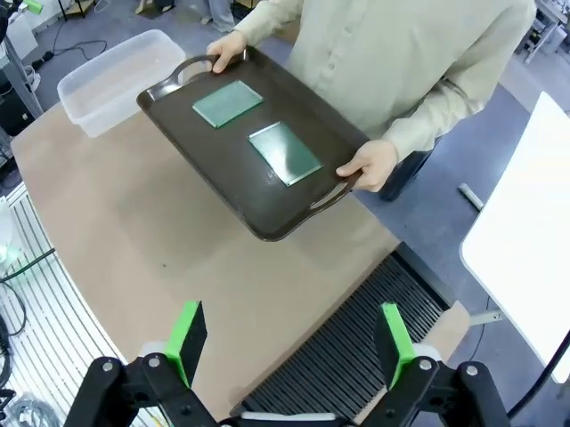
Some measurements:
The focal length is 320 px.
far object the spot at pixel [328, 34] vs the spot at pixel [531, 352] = spot at pixel [531, 352]
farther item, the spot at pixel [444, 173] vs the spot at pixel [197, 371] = spot at pixel [444, 173]
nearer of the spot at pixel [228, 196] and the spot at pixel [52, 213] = spot at pixel [228, 196]
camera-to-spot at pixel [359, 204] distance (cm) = 72
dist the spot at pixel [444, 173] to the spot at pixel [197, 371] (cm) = 188
